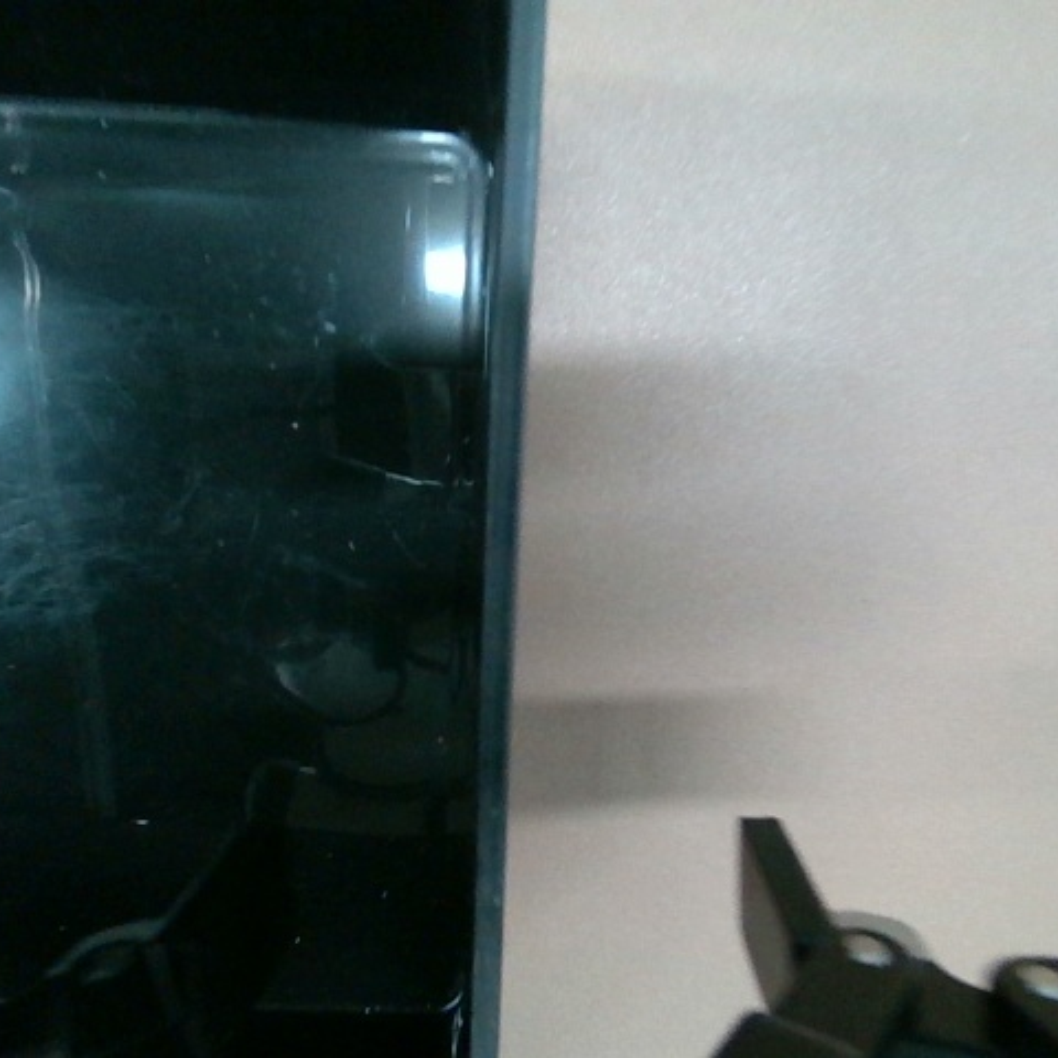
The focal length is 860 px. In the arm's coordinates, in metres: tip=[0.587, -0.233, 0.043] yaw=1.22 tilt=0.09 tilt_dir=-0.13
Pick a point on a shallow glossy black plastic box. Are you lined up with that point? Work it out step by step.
Shallow glossy black plastic box: pixel (195, 258)
Going straight down, the gripper lands at: (513, 842)
Error right in the picture: about -0.066 m
Error up in the picture: about 0.112 m
Picture right, in the arm's axes = (cos(yaw), sin(yaw)) = (cos(1.22), sin(1.22)) = (0.344, 0.939)
Picture up, in the arm's axes = (-sin(yaw), cos(yaw)) = (-0.939, 0.344)
Move = error right * picture right + error up * picture up = -0.066 * (0.344, 0.939) + 0.112 * (-0.939, 0.344) = (-0.128, -0.023) m
New position = tip + move = (0.587, -0.233) + (-0.128, -0.023) = (0.459, -0.256) m
Length of the move = sqrt((-0.128)^2 + (-0.023)^2) = 0.130 m
Lined up (within 0.02 m)? 0.130 >= 0.02, so no
